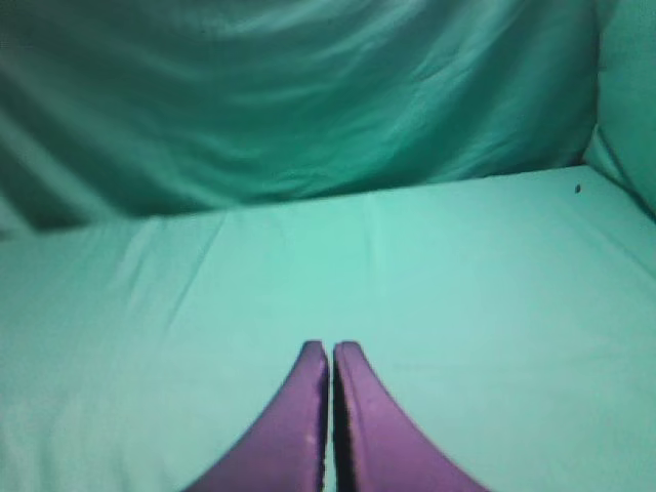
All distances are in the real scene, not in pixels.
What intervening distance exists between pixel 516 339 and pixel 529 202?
0.801 feet

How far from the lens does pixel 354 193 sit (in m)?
0.78

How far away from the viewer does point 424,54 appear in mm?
668

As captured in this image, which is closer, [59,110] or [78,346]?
[78,346]

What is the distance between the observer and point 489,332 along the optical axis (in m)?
0.46

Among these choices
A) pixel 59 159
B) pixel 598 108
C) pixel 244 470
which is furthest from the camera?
pixel 59 159

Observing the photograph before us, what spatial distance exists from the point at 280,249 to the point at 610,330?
15.05 inches

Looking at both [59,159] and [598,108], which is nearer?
[598,108]

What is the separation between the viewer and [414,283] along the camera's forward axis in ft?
1.78

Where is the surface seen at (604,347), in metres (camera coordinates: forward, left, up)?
(0.424, -0.229, -0.100)

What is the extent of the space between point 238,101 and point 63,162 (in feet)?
1.03

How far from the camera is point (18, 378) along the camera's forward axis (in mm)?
535

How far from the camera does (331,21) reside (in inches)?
25.86

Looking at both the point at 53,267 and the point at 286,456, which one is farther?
the point at 53,267

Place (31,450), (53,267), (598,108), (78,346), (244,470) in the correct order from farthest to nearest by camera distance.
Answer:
(53,267), (598,108), (78,346), (31,450), (244,470)

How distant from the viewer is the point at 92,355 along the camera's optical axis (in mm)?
545

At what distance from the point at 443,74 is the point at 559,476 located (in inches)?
19.75

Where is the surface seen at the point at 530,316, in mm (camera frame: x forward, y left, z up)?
(470, -186, -82)

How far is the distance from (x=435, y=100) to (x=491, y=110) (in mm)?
78

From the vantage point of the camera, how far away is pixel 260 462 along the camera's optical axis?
68mm

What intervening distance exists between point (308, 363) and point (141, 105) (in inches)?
28.97

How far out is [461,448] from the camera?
37.1 centimetres

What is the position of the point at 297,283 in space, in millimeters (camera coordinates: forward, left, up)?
(585, 38, -65)
